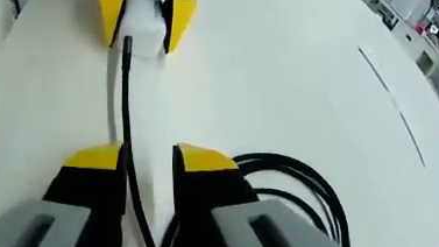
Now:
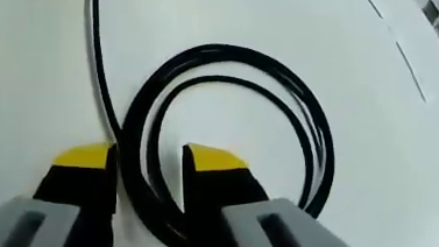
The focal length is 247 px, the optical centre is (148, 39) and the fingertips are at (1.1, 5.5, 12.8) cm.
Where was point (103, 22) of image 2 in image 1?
[133, 125]
